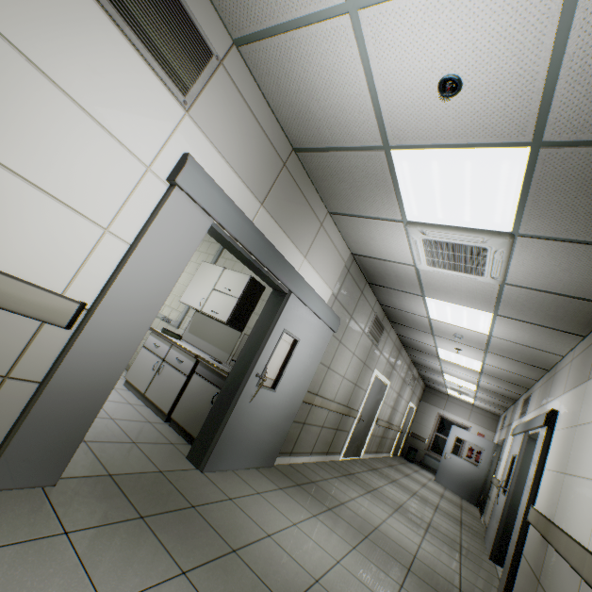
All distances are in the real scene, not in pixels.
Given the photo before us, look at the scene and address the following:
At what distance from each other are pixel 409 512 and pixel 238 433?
4.03 metres

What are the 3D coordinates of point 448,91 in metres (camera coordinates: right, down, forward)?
(0.91, -1.22, 1.80)

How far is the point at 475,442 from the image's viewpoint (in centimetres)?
1024

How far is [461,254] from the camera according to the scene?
3.28 meters

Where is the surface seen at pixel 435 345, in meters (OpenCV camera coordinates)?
(3.35, 1.18, 7.21)

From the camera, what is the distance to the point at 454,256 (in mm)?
3382

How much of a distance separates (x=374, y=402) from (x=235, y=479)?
5.38 meters

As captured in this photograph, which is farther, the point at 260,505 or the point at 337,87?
the point at 260,505

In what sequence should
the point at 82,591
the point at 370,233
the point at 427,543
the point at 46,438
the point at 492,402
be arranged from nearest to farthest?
the point at 82,591 → the point at 46,438 → the point at 370,233 → the point at 427,543 → the point at 492,402

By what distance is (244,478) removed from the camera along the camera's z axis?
137 inches

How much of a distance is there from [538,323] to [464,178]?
110 inches

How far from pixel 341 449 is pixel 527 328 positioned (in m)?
4.49

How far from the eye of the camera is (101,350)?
2.00 meters

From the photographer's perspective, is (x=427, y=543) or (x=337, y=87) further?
(x=427, y=543)

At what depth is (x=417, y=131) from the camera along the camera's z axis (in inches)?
87.9

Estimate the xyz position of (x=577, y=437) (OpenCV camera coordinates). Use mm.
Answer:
(2801, 1411, 3002)

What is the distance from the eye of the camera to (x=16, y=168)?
1.52 m

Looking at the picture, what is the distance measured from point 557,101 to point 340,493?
5.07 meters

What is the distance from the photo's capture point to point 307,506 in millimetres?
3555

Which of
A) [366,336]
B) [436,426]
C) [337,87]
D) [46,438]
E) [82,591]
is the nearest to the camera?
[82,591]

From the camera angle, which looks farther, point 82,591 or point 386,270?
point 386,270

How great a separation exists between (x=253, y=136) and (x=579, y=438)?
13.8ft

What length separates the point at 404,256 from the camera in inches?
158
